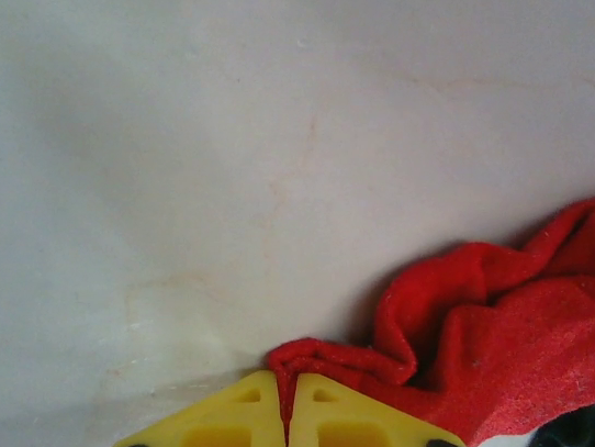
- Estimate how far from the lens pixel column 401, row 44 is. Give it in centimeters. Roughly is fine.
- Approximately 7cm.
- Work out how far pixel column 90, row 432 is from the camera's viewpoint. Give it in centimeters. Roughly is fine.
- Approximately 8cm.
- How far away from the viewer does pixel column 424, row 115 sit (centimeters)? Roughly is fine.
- Approximately 8cm.
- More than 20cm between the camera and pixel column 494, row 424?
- No.
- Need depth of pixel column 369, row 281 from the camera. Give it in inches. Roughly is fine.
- Approximately 4in.
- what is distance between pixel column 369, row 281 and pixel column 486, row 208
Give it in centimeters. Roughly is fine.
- Approximately 3cm.
